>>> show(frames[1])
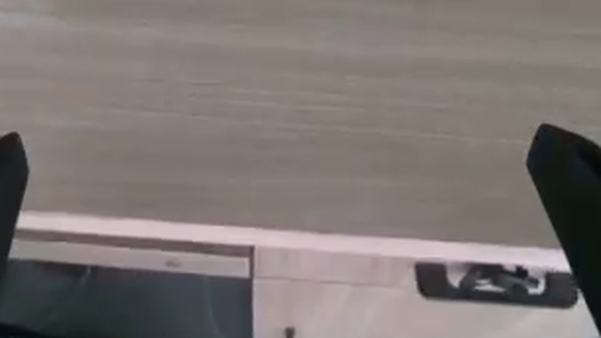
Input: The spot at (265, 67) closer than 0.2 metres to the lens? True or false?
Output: False.
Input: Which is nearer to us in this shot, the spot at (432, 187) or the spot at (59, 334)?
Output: The spot at (432, 187).
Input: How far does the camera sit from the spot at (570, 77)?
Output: Approximately 0.430 metres.
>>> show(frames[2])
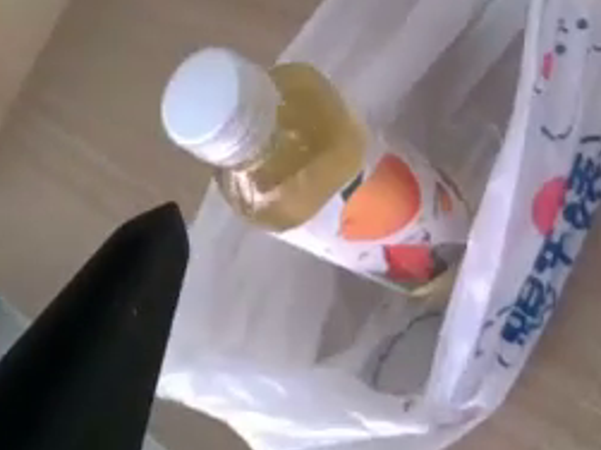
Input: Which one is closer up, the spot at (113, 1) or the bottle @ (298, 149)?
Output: The bottle @ (298, 149).
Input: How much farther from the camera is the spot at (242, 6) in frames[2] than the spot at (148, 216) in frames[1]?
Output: 0.225 metres.
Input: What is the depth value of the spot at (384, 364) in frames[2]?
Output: Approximately 0.400 metres.
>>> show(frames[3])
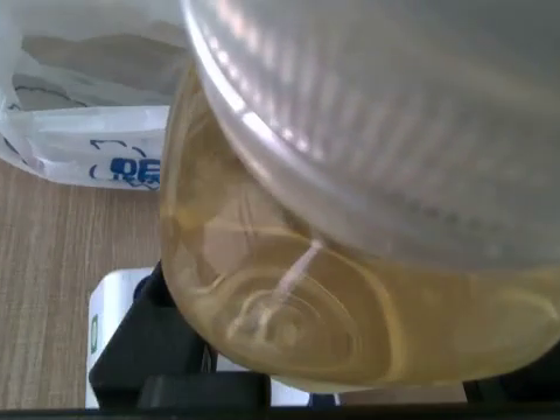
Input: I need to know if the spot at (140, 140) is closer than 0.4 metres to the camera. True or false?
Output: True.
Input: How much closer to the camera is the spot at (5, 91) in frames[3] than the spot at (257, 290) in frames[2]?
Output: 0.215 metres.
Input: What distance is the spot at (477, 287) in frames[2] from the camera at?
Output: Approximately 0.326 metres.
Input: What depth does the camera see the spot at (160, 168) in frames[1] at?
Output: Approximately 0.362 metres.
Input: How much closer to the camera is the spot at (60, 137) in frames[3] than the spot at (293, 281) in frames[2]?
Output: 0.194 metres.
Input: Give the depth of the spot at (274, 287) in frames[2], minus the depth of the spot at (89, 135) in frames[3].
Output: 0.194 metres.
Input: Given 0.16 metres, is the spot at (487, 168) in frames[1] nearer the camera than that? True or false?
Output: False.
